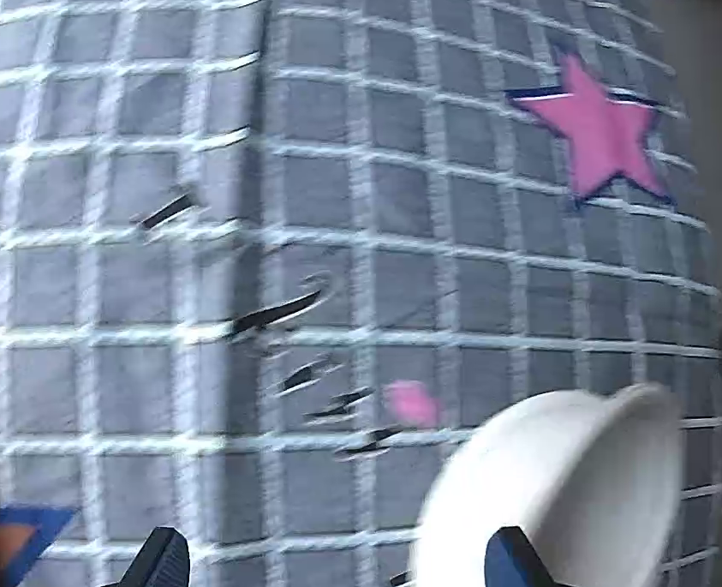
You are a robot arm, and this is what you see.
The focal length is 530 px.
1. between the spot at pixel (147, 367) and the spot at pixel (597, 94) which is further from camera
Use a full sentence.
Between the spot at pixel (597, 94) and the spot at pixel (147, 367), the one that lies farther from the camera is the spot at pixel (597, 94).
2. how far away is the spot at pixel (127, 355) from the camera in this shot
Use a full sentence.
Along the camera's viewing axis, the spot at pixel (127, 355) is 20cm out.
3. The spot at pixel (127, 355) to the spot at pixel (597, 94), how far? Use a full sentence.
The segment joining the spot at pixel (127, 355) and the spot at pixel (597, 94) has a length of 30cm.
